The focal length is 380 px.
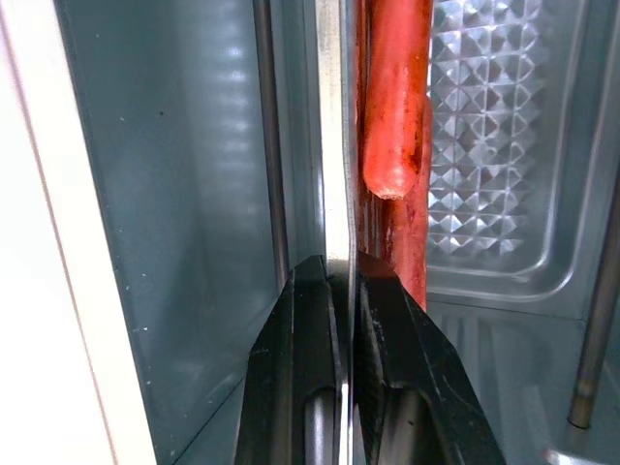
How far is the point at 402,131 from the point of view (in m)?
0.087

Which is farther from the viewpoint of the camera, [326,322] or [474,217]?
[474,217]

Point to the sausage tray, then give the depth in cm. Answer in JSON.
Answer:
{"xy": [333, 194], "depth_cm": 7.5}

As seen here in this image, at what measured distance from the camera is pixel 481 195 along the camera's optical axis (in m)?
0.264

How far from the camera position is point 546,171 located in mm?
246

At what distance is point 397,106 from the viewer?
8.9cm

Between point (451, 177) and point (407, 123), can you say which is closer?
point (407, 123)

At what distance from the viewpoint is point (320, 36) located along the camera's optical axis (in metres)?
0.072

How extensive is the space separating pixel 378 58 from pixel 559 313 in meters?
0.227

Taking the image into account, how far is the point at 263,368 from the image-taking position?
6.2cm

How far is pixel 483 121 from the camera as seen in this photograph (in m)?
0.250

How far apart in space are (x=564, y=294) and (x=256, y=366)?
9.91 inches

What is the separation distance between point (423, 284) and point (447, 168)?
0.170 m

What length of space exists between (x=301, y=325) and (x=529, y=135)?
0.794 ft

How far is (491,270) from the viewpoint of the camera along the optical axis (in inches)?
10.77

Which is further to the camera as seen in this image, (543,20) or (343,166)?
(543,20)

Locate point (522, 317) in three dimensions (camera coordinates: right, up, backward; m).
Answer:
(0.138, -0.054, -0.242)

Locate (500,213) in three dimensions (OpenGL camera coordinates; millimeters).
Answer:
(135, 13, -263)
